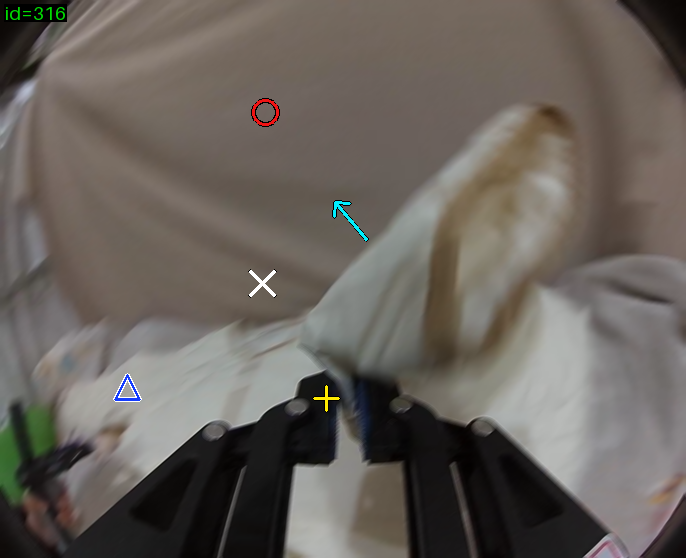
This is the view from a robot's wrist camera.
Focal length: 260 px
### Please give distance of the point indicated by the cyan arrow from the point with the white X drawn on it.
182 mm

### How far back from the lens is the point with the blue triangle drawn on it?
421 mm

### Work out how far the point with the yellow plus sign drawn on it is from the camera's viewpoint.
83 mm

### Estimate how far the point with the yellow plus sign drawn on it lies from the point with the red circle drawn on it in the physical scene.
287 mm

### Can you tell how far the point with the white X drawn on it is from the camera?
404 mm

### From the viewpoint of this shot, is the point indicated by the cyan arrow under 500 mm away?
yes

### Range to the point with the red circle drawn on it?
237 mm

